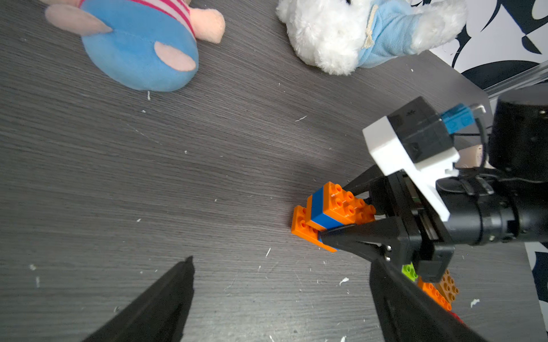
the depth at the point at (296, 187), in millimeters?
251 millimeters.
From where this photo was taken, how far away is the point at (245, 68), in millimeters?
262 millimeters.
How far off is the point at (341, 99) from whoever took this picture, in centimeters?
32.8 centimeters.
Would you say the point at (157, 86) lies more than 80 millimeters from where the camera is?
Yes.
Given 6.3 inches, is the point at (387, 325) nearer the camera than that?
Yes.
